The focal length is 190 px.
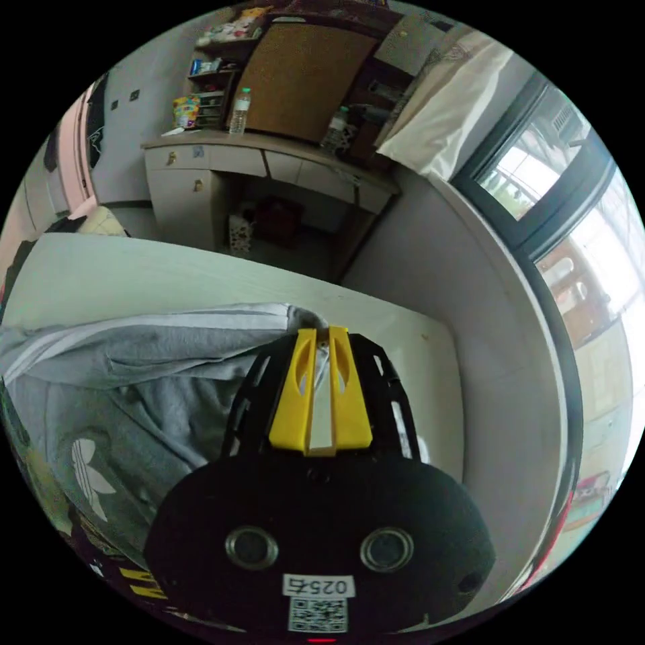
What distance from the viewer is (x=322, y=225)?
144.9 cm

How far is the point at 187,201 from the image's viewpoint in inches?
28.62

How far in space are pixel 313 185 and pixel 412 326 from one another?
78.4 cm

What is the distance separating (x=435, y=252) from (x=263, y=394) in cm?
63.1

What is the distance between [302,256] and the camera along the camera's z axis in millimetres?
1375

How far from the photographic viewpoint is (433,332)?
34.2cm

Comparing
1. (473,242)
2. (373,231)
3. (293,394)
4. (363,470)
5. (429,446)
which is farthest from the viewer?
(373,231)

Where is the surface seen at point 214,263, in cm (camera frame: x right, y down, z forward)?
(-17.0, -10.4, 25.6)

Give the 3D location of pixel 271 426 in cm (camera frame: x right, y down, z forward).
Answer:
(-2.0, 3.6, 6.3)

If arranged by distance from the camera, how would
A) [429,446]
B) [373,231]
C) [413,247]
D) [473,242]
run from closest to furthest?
[429,446]
[473,242]
[413,247]
[373,231]

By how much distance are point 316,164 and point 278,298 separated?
2.452 feet

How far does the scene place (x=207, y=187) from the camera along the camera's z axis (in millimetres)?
677

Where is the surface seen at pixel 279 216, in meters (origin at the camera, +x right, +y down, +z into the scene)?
(-0.309, -0.797, 1.176)

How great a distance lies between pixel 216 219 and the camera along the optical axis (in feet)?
2.960

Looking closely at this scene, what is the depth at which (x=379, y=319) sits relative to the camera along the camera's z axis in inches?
11.90

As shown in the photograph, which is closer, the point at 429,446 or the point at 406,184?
the point at 429,446

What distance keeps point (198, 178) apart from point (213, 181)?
8.3 cm

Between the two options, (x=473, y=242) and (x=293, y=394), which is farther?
(x=473, y=242)

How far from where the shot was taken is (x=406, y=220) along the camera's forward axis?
0.662 m

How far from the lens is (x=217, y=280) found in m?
0.246

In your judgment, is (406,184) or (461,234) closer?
(461,234)

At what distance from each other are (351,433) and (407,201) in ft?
3.006

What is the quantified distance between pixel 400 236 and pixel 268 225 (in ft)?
3.088
